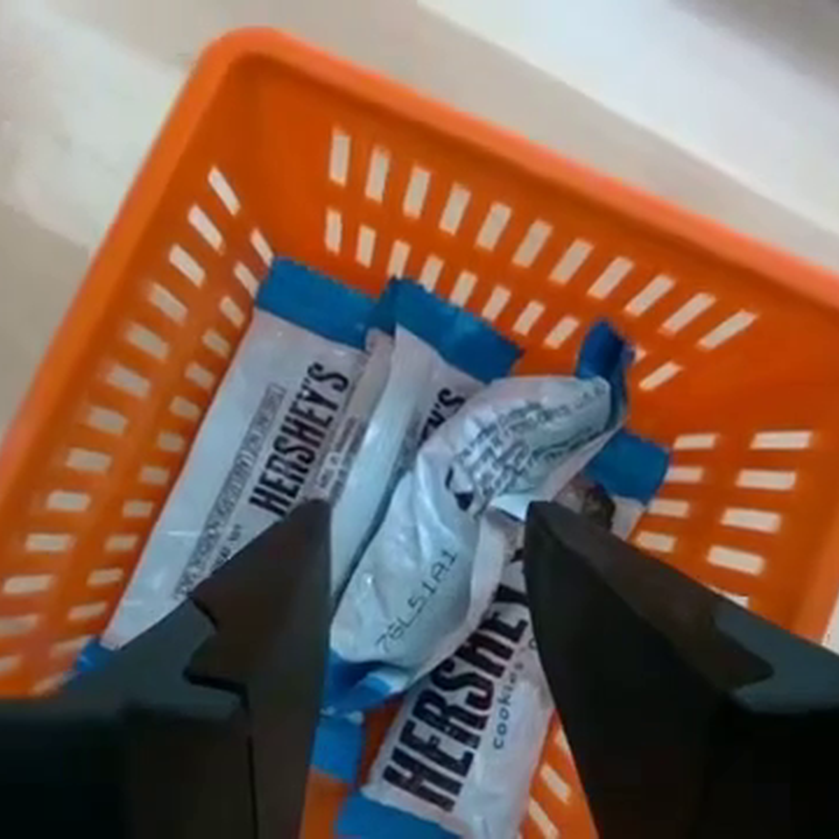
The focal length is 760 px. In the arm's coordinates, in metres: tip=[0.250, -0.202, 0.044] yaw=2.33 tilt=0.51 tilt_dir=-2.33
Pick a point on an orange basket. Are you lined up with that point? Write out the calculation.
Orange basket: pixel (136, 329)
Going straight down, the gripper lands at: (441, 540)
Offset right in the picture ≈ -0.048 m
Offset up in the picture ≈ 0.032 m
Picture right, in the arm's axes = (cos(yaw), sin(yaw)) = (cos(2.33), sin(2.33)) = (-0.688, 0.725)
Picture up, in the arm's axes = (-sin(yaw), cos(yaw)) = (-0.725, -0.688)
Move = offset right × picture right + offset up × picture up = -0.048 × (-0.688, 0.725) + 0.032 × (-0.725, -0.688) = (0.010, -0.057) m
Goal = tip + move = (0.250, -0.202) + (0.010, -0.057) = (0.260, -0.259) m
Length of the move = √(0.010² + (-0.057)²) = 0.058 m
Lined up (within 0.02 m)? 0.058 ≥ 0.02, so no
